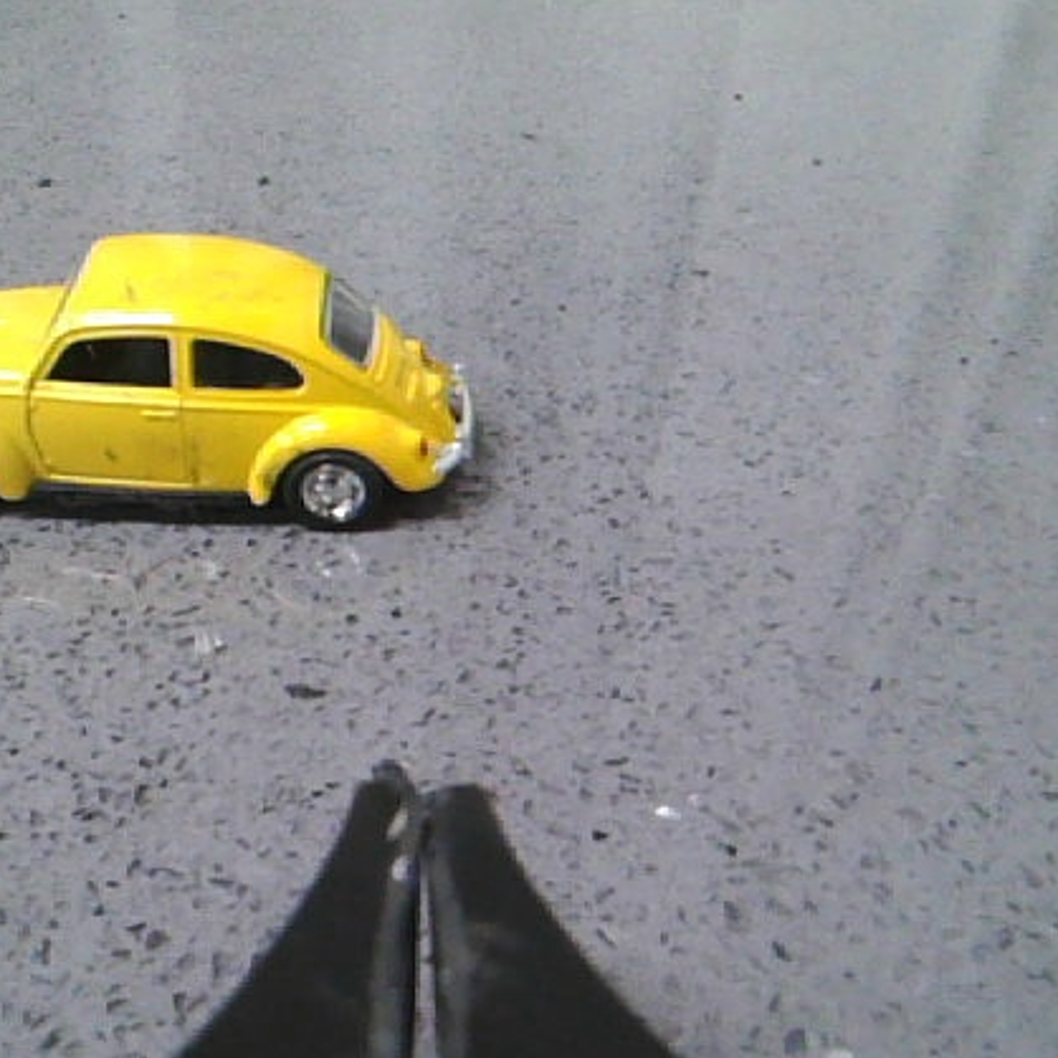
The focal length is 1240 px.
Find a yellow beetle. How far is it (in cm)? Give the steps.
Location: (198, 365)
Edge pixels: (161, 492), (169, 236)
Apparent size = √((169 - 161)² + (492 - 236)²) = 256 px
Actual size ≈ 4.6 cm
Distance from the camera = focal length · actual size / apparent size = 1240 · 4.6 / 256 = 22.3 cm
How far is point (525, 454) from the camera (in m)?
0.248
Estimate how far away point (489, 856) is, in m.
0.096
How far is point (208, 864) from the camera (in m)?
0.165
